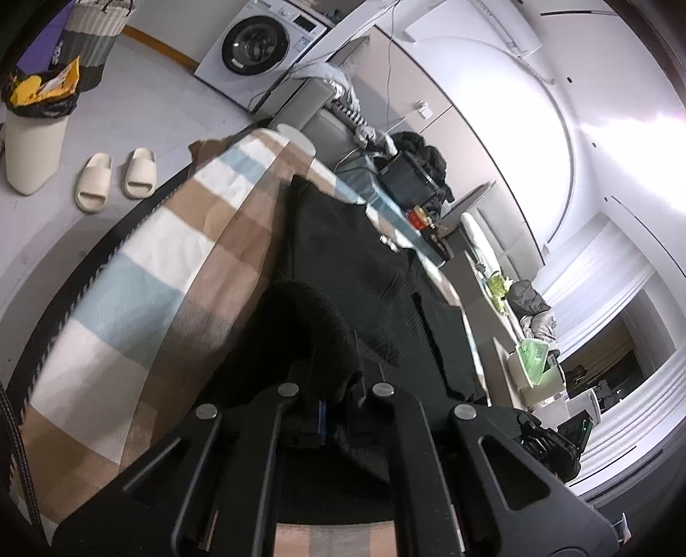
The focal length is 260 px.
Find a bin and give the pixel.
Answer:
(37, 129)

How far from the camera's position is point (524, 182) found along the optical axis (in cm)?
284.1

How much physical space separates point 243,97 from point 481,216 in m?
3.141

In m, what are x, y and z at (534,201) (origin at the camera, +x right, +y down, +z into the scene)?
(2.906, -1.021, 3.000)

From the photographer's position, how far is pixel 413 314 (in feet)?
1.470

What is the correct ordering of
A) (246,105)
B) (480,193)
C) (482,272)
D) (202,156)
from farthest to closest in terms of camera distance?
1. (480,193)
2. (246,105)
3. (482,272)
4. (202,156)

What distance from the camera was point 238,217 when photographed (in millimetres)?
298

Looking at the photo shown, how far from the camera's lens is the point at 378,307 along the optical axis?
0.368 m

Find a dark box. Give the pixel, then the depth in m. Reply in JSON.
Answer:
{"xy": [405, 178], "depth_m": 1.458}

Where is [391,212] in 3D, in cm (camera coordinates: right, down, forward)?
(29.7, -31.9, 139.4)

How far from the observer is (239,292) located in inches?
9.48

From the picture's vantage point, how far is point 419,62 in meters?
1.998

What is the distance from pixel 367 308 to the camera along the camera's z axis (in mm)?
347

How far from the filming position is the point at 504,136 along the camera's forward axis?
2.491 m

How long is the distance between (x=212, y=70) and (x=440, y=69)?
2.255 m

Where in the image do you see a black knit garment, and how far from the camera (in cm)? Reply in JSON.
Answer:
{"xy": [360, 274], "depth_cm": 38.0}

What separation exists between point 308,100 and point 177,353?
2.065 m

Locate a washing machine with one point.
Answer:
(262,47)

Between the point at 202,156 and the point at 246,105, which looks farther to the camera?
the point at 246,105

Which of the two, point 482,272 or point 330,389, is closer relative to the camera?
point 330,389

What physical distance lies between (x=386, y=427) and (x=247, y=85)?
2505 mm
